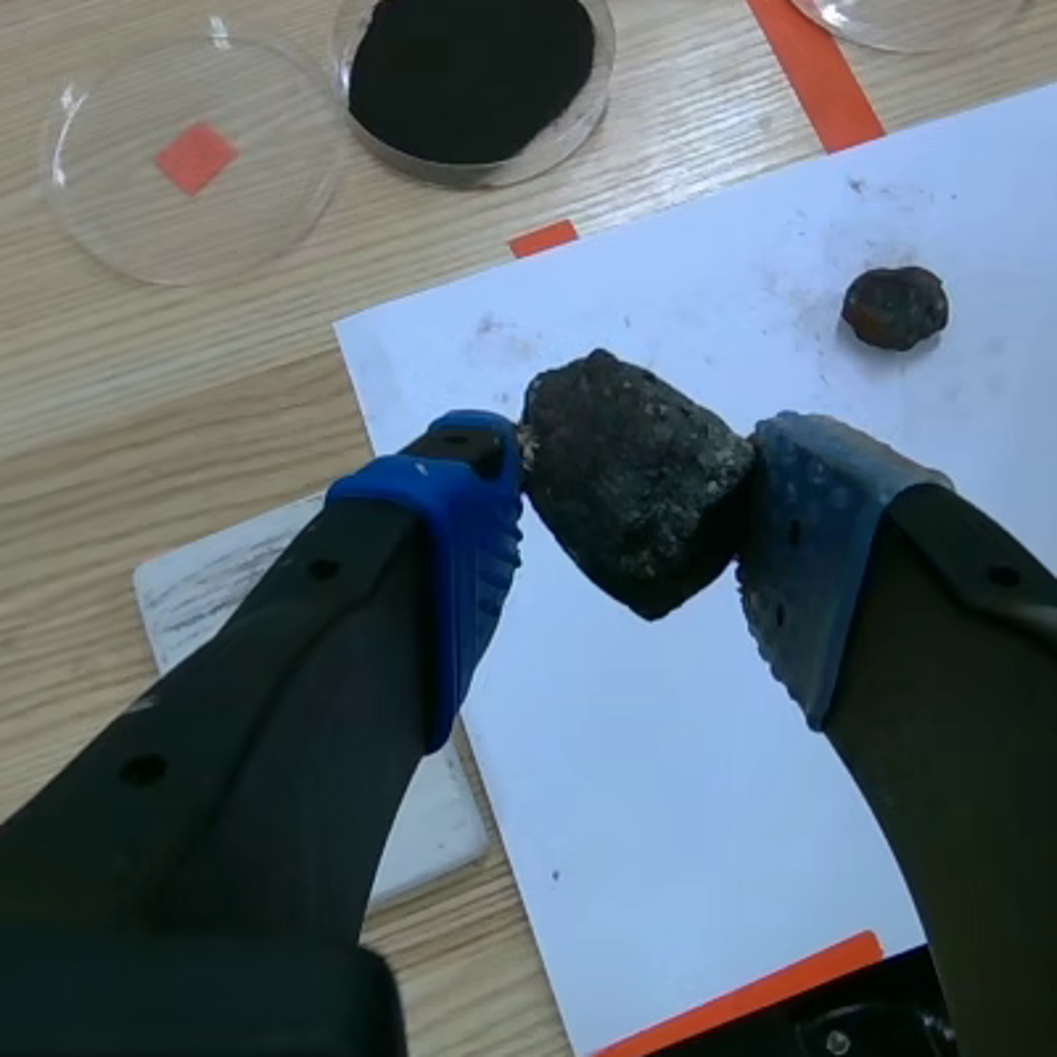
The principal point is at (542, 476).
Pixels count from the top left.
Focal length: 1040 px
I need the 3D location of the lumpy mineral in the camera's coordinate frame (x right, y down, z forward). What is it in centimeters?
(1.1, -0.1, 13.9)
